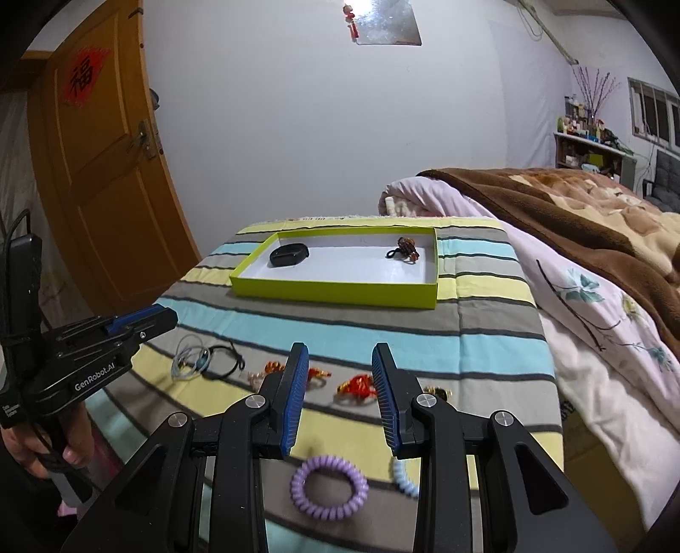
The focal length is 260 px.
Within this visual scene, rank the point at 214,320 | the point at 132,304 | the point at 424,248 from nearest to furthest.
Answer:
the point at 214,320
the point at 424,248
the point at 132,304

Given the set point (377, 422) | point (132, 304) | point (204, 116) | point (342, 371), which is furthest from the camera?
point (132, 304)

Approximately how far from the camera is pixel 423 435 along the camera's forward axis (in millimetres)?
66

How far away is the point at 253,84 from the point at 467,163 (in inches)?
52.92

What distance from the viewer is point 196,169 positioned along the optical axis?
1160 mm

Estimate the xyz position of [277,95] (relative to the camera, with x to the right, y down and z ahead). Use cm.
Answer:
(-30.4, -96.1, 103.9)

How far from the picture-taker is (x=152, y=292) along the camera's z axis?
1.14 meters

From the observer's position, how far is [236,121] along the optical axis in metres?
1.07

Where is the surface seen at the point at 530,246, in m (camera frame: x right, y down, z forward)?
(0.369, -0.075, 0.398)

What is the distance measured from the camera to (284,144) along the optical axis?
1191 mm

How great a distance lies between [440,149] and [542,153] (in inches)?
42.38

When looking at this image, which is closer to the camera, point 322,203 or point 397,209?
point 397,209

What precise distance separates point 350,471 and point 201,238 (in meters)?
1.51

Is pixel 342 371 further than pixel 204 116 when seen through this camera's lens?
No

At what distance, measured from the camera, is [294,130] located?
1.16m

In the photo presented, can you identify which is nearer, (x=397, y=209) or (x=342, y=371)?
(x=342, y=371)

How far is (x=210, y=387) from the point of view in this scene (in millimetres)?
235

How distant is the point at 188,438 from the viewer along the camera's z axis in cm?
5.8

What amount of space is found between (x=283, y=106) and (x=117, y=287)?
4.406 ft

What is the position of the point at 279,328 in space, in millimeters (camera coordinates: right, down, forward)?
(-68, 49, 296)

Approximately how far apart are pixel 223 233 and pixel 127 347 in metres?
1.40

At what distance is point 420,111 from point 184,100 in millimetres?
1295

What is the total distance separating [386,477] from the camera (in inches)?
5.71
